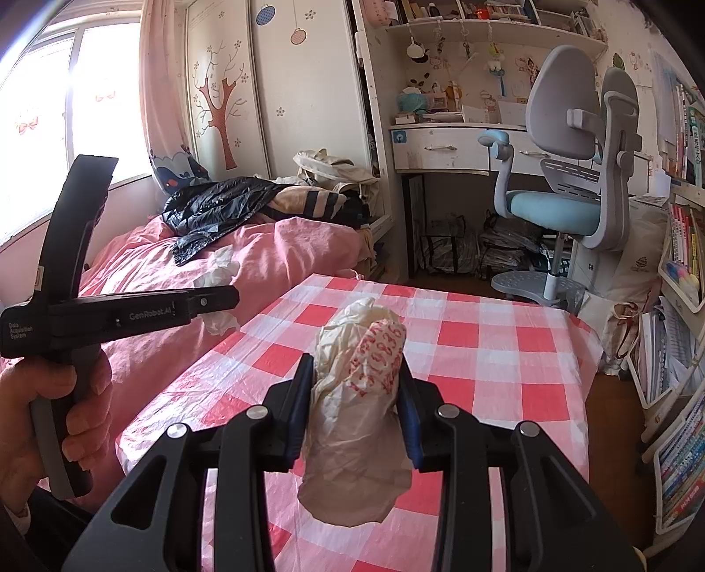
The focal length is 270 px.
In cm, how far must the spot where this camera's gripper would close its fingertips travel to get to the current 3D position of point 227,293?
11.7

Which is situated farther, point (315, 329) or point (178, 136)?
point (178, 136)

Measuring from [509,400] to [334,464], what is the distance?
0.245 meters

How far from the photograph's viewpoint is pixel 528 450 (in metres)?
0.054

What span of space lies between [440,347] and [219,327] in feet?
0.871

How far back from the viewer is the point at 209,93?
45.23 inches

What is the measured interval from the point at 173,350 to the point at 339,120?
3.707 feet

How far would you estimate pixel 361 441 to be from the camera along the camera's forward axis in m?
0.083

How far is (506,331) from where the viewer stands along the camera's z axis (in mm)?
337

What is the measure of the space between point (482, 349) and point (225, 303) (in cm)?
30.3

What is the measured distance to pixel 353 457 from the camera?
81 mm

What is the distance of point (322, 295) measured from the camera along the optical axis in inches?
19.60

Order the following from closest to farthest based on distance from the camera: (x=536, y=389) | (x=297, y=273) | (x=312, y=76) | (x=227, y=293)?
(x=227, y=293) → (x=536, y=389) → (x=297, y=273) → (x=312, y=76)

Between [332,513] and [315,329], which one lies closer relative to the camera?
[332,513]

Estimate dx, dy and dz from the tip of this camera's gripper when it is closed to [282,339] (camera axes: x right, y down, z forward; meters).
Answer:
(-0.107, 0.030, 0.266)

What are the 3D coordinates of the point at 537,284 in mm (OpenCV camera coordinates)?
(714, -43, 869)

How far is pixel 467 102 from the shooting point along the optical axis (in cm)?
116.1

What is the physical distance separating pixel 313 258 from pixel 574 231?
0.647 metres

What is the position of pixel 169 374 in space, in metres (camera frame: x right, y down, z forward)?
(-0.277, 0.119, 0.331)

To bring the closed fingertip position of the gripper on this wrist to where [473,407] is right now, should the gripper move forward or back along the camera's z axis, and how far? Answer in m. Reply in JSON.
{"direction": "forward", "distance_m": 0.119}

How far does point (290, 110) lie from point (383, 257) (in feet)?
2.885

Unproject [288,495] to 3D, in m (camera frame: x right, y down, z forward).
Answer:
(-0.056, 0.176, 0.187)

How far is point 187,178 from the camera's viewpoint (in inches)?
45.87

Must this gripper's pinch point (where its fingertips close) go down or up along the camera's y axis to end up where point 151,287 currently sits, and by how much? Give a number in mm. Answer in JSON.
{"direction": "up", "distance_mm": 55}

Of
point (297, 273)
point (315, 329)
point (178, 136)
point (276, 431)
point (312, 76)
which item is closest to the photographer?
point (276, 431)

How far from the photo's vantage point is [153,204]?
1.227m

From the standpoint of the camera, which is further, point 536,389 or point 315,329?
point 315,329
